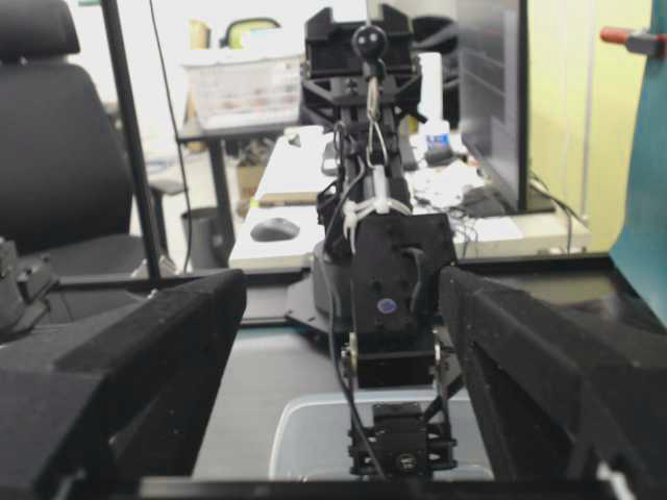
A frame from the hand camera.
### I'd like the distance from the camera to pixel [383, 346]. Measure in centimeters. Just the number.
42.5

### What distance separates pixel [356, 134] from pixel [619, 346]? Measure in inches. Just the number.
19.8

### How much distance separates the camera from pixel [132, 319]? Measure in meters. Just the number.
0.109

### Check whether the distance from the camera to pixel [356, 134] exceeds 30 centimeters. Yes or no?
Yes

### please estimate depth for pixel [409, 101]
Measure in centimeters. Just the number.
61.6

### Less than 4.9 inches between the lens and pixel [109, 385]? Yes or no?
Yes

